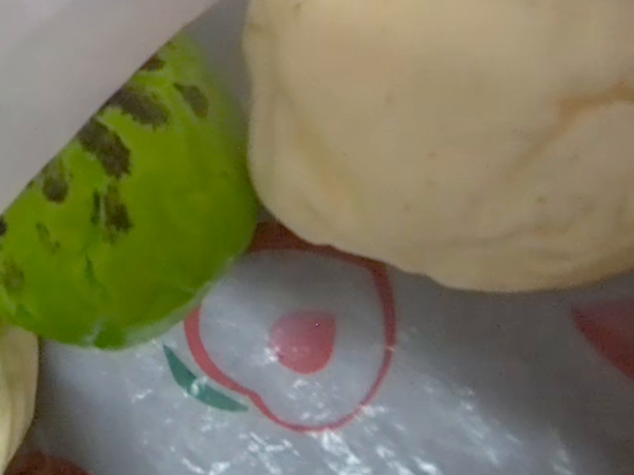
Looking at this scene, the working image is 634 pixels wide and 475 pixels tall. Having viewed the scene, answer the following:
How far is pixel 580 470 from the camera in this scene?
158 millimetres

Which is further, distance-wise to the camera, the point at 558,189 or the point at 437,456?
the point at 437,456

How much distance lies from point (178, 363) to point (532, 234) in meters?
0.090

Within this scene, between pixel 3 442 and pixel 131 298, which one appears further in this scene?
pixel 3 442

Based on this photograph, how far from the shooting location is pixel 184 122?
0.371 ft

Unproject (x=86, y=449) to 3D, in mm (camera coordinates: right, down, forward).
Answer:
(-62, 54, 174)

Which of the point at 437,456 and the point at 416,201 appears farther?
the point at 437,456

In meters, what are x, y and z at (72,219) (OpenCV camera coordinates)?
(-0.042, -0.002, 0.109)

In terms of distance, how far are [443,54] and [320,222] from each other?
33mm

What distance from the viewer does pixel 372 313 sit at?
0.163 metres

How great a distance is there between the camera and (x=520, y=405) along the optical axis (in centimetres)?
15.9

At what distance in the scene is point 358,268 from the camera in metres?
0.164

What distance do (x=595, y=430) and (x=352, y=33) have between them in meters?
0.093

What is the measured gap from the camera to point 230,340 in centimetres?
16.9

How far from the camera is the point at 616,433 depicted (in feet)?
0.514

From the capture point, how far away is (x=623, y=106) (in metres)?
0.119

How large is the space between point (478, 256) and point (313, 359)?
56mm

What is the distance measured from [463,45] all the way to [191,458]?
0.113m

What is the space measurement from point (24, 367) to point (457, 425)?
9.5cm

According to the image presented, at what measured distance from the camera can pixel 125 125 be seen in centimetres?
10.9

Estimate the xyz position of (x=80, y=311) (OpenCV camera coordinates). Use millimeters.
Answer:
(-42, 13, 114)
